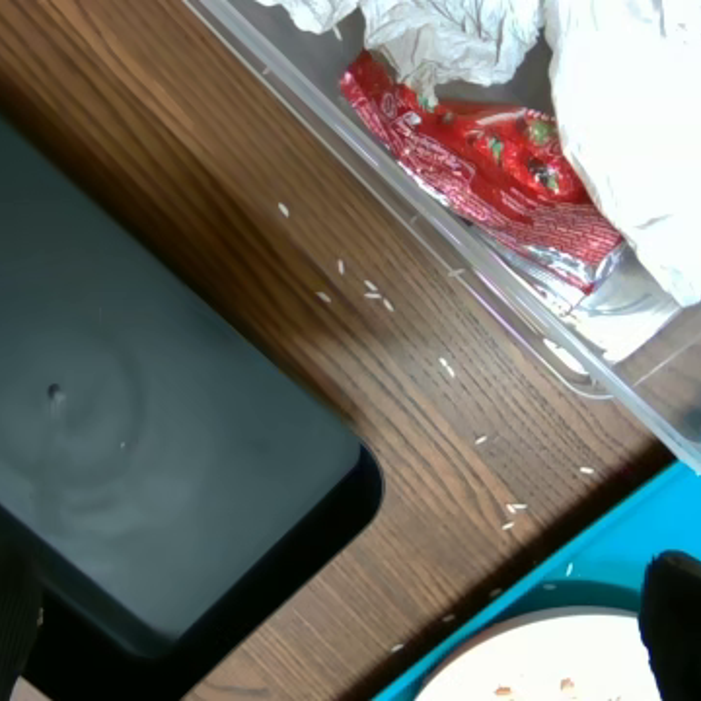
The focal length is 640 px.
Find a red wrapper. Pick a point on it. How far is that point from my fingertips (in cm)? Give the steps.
Where the fingertips would meet: pixel (335, 576), depth ≈ 9.5 cm
Red wrapper: pixel (478, 152), depth ≈ 23.5 cm
Forward = object depth - fingertip depth = 23.5 - 9.5 = 14.0 cm
Right of the fingertips ≈ 5.2 cm
Down from the fingertips ≈ -10.8 cm
Distance = √(forward² + right² + down²) = √(14.0² + 5.2² + (-10.8)²) = 18.4 cm
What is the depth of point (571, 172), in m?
0.243
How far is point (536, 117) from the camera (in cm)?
23.9
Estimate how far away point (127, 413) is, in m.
0.294
